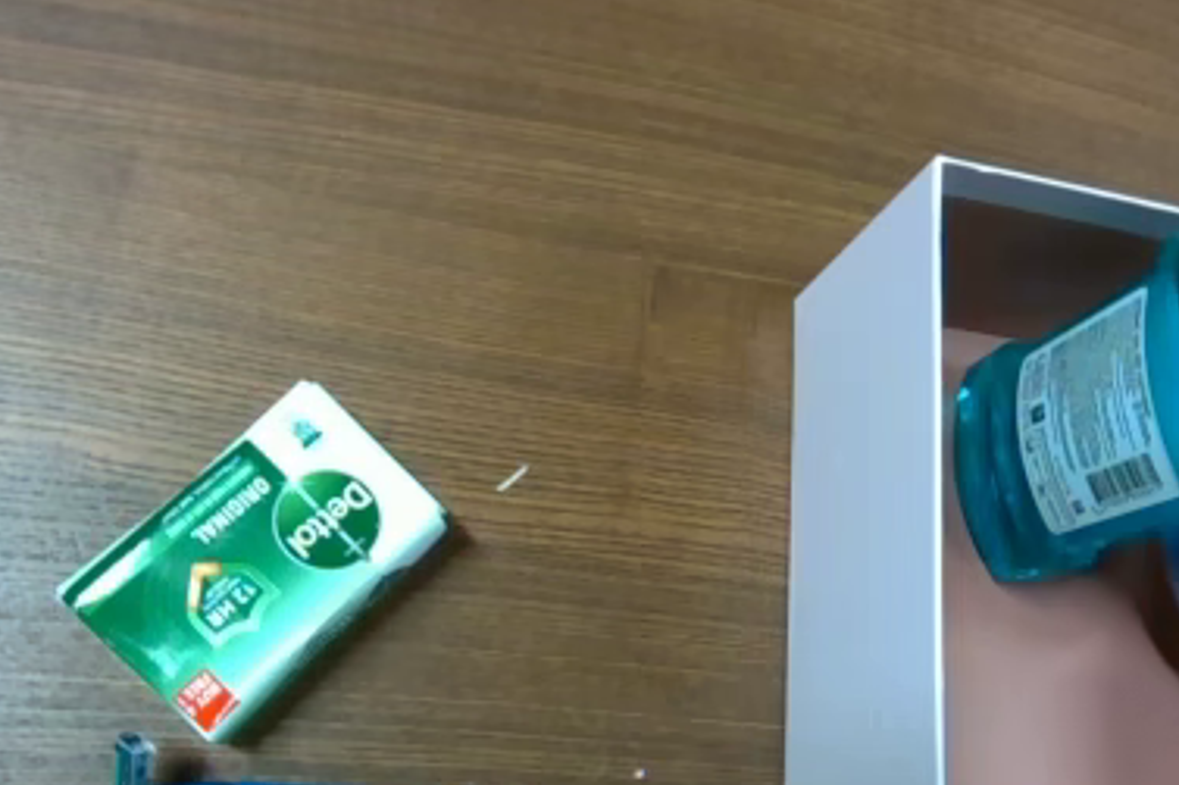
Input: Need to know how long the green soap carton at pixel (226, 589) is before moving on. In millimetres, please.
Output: The span of the green soap carton at pixel (226, 589) along its longest direction is 85 millimetres.
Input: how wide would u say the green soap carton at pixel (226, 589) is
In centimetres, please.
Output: The green soap carton at pixel (226, 589) measures 5.4 centimetres across.
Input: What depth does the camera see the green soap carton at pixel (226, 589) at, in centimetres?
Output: In this image, the depth of the green soap carton at pixel (226, 589) is roughly 26.3 centimetres.
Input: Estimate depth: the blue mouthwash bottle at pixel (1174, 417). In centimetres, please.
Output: From where the picture was taken, the blue mouthwash bottle at pixel (1174, 417) is about 25.4 centimetres away.
